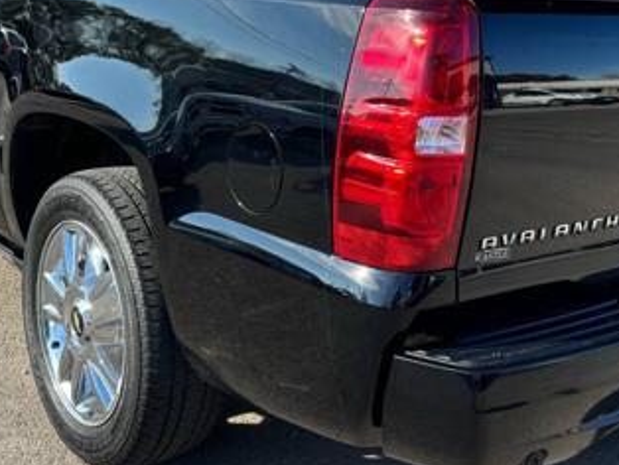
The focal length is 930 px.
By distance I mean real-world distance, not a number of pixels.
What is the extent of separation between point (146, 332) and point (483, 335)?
932mm

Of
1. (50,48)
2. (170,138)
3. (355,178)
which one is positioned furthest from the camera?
(50,48)

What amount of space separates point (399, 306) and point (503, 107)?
1.44 ft

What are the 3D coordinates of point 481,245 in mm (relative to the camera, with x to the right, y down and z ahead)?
(347, 25, 1880)

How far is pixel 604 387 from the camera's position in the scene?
1.97 metres

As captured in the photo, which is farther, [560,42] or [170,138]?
[170,138]

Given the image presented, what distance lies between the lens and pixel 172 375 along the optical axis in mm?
2481

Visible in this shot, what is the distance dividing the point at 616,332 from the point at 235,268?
0.83 m

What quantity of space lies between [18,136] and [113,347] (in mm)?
786

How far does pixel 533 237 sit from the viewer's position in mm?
1959

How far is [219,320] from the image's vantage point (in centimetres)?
221

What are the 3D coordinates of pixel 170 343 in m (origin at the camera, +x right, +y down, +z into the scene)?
(-0.36, 0.28, 2.44)

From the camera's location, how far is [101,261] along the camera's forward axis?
2.66m

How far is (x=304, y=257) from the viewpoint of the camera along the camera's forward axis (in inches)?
76.2

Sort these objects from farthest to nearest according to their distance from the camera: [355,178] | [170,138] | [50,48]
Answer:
[50,48] → [170,138] → [355,178]

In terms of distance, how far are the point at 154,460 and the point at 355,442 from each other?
0.88 metres

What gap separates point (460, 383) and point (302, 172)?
0.52 m

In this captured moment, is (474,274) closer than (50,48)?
Yes

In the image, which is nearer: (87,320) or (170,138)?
(170,138)

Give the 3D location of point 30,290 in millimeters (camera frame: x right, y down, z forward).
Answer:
(-887, 182, 3001)

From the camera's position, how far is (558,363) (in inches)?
73.9

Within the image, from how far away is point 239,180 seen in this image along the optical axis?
2044mm

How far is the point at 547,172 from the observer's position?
1921mm
